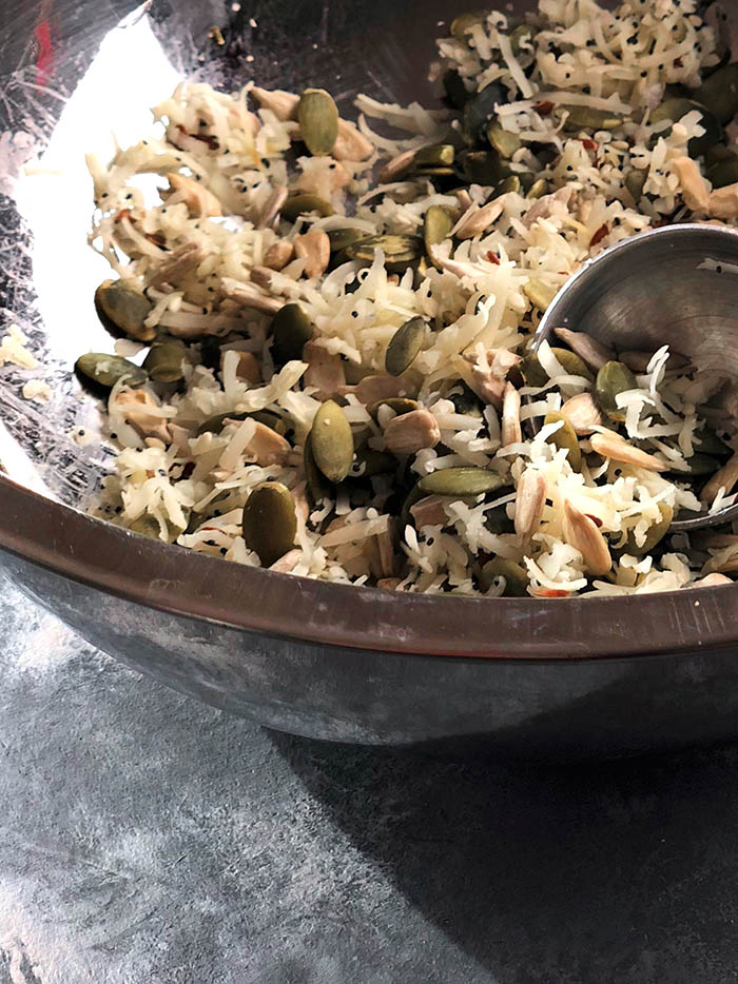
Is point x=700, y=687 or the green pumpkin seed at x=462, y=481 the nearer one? Point x=700, y=687
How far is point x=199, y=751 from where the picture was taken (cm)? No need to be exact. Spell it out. Twenty-five centimetres
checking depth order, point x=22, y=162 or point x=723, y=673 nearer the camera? Point x=723, y=673
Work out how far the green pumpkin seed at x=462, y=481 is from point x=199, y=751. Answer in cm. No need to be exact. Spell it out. Five centimetres
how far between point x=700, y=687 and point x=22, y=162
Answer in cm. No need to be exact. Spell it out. Fifteen centimetres
